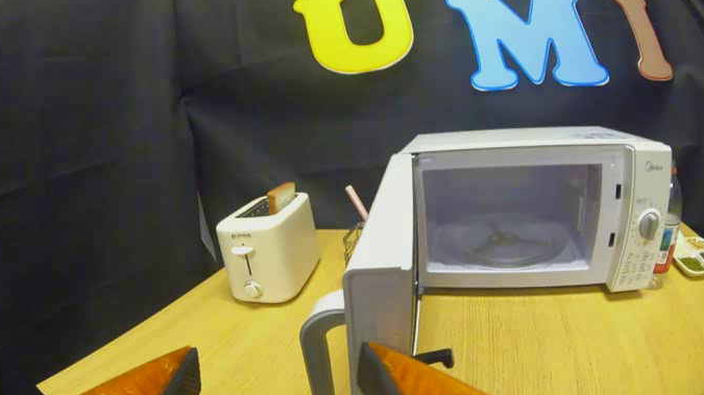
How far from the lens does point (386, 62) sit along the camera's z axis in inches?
30.82

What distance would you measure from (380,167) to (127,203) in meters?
0.68

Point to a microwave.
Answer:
(629, 173)

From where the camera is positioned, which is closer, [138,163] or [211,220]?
[138,163]

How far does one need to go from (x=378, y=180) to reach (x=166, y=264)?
667mm

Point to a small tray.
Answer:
(699, 260)

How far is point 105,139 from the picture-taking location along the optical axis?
706 mm

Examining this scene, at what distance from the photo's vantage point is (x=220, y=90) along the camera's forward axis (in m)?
0.93

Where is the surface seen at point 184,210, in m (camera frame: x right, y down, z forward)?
(-0.507, 0.040, 0.949)

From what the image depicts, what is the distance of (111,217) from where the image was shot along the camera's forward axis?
722 millimetres

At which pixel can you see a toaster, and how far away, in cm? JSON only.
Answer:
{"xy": [269, 248], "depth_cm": 51.3}

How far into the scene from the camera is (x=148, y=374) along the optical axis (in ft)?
0.30

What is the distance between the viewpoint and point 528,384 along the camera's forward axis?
0.929ft

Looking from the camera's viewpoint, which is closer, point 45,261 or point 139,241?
point 45,261

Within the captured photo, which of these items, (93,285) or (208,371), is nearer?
(208,371)

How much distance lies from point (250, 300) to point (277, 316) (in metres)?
0.07

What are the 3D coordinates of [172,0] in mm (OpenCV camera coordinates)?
(-548, -789, 853)

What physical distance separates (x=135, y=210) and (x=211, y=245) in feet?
1.11

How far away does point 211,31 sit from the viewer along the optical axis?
2.904 ft

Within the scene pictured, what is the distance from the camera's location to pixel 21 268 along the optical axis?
1.575ft
